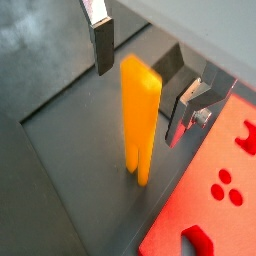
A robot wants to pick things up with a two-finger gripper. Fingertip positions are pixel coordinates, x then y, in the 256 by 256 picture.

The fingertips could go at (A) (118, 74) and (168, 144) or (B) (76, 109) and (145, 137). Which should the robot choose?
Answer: A

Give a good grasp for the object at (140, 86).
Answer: [[103, 103], [175, 106]]

